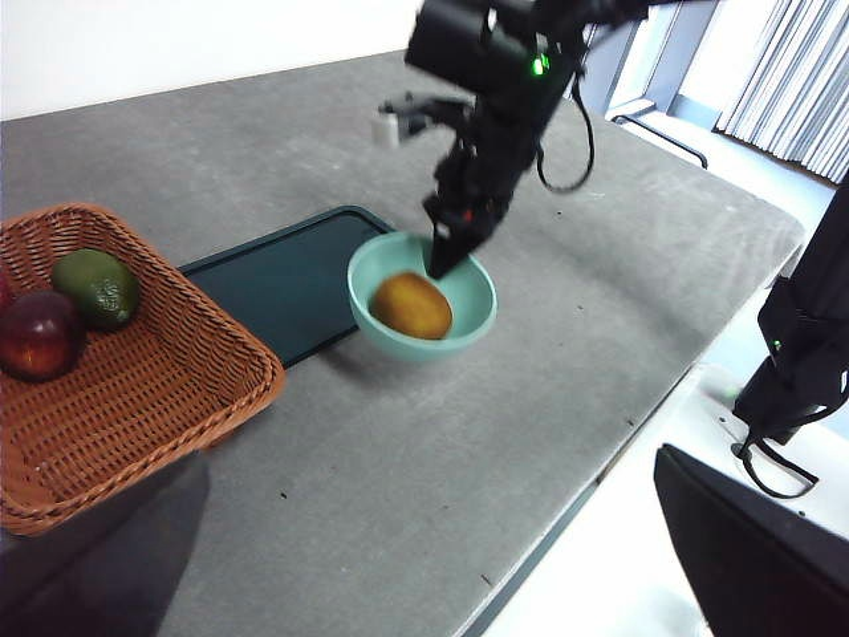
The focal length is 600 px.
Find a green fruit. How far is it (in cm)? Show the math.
Location: (94, 287)
Edge pixels: (70, 253), (129, 322)
Size in pixels = √((129 - 70)² + (322 - 253)²) = 91 px
Physical size ≈ 7.4 cm
Distance = focal length · physical size / size in pixels = 600 · 7.4 / 91 = 48.8 cm
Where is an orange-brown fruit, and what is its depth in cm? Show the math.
Location: (411, 307)
Edge pixels: (380, 286), (448, 327)
Size in pixels = √((448 - 380)² + (327 - 286)²) = 79 px
Physical size ≈ 7.0 cm
Distance = focal length · physical size / size in pixels = 600 · 7.0 / 79 = 53.2 cm
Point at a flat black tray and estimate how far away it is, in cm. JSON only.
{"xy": [287, 279], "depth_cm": 61.6}
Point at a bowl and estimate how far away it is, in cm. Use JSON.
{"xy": [457, 337], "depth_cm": 51.7}
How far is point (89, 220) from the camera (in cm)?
54.4
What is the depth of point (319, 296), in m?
0.607
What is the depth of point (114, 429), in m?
0.447
